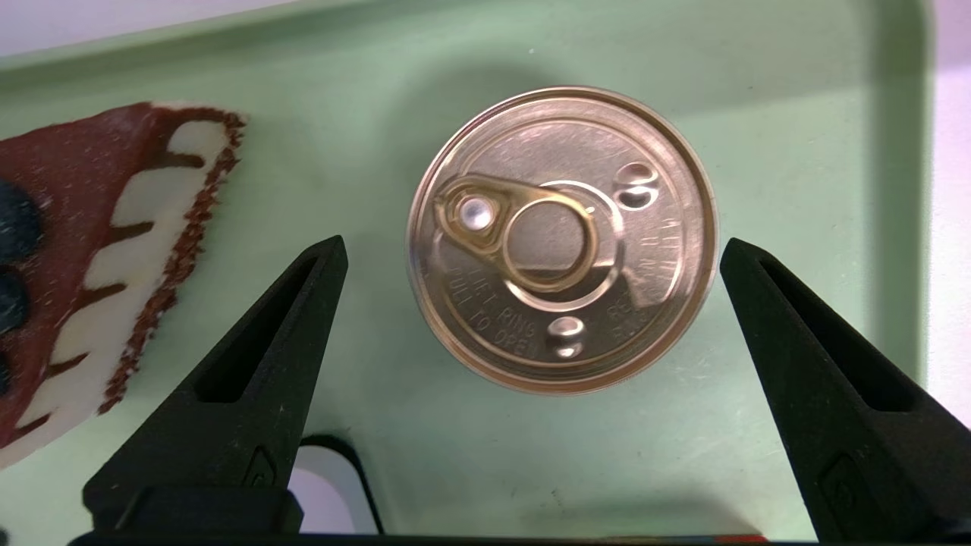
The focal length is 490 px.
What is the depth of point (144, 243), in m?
0.110
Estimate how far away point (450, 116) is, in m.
0.134
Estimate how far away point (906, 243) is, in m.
0.139
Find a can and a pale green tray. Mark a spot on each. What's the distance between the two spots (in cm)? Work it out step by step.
Can: pixel (564, 221), depth ≈ 10.6 cm
Pale green tray: pixel (784, 80), depth ≈ 13.3 cm
Offset across the image ≈ 7.6 cm
Depth offset = 13.3 - 10.6 = 2.7 cm
Total distance = √(offset across the image² + depth offset²) = √(7.6² + 2.7²) = 8.1 cm
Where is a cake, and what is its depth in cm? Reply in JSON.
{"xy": [112, 175], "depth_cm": 9.4}
